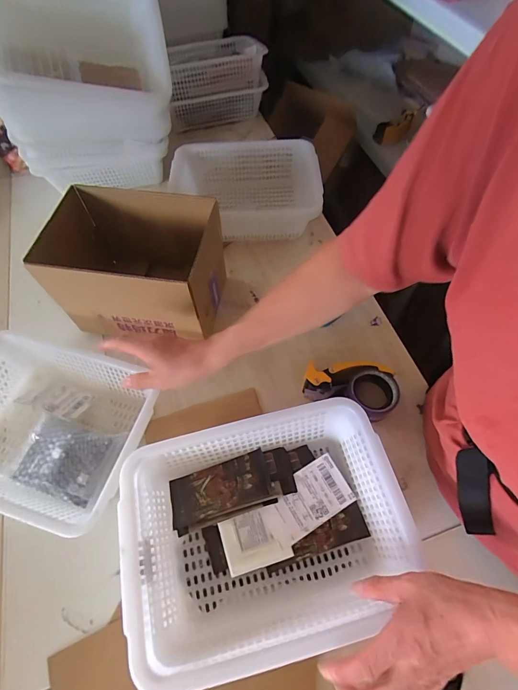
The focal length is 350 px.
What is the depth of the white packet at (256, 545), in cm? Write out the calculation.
Edge pixels: (224, 552), (284, 530)
Actual size ≈ 9.1 cm
Size in pixels = sqrt((284 - 224)^2 + (552 - 530)^2) = 64 px
Distance = focal length * actual size / size in pixels = 350 * 9.1 / 64 = 49.8 cm
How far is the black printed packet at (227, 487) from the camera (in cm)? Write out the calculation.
Edge pixels: (171, 510), (269, 474)
Actual size ≈ 15.5 cm
Size in pixels = sqrt((269 - 171)^2 + (510 - 474)^2) = 104 px
Distance = focal length * actual size / size in pixels = 350 * 15.5 / 104 = 52.2 cm
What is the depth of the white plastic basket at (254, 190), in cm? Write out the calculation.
Edge pixels: (169, 190), (323, 184)
Actual size ≈ 38.5 cm
Size in pixels = sqrt((323 - 169)^2 + (190 - 184)^2) = 154 px
Distance = focal length * actual size / size in pixels = 350 * 38.5 / 154 = 87.5 cm
